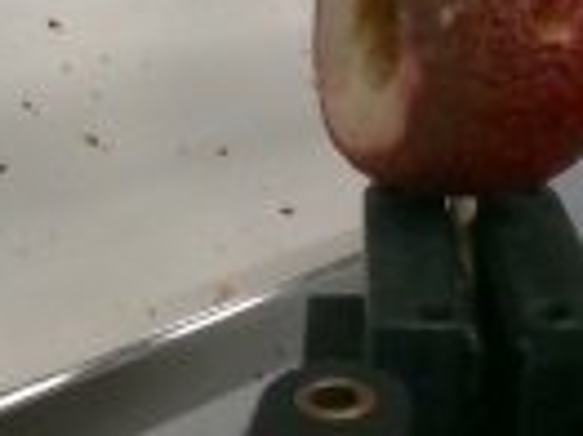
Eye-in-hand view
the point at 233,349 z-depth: 153 millimeters.
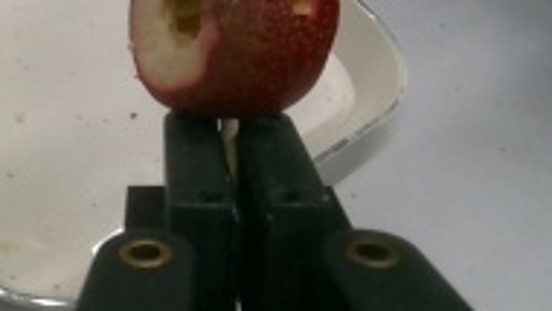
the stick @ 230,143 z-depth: 92 millimeters.
